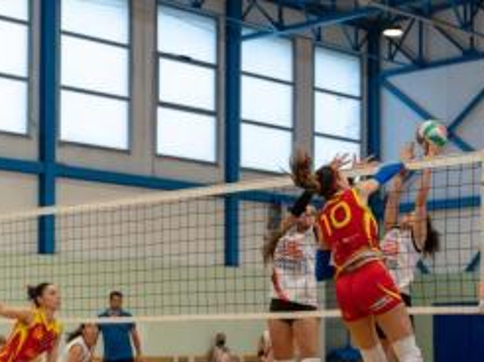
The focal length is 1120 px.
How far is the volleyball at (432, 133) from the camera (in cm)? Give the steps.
Endpoints: (417, 133), (447, 133)
Actual size ≈ 23.1 cm
Size in pixels = 447 − 417 = 30 px
Depth = focal length × actual size ÷ size in pixels = 1120 × 23.1 ÷ 30 = 862.4 cm
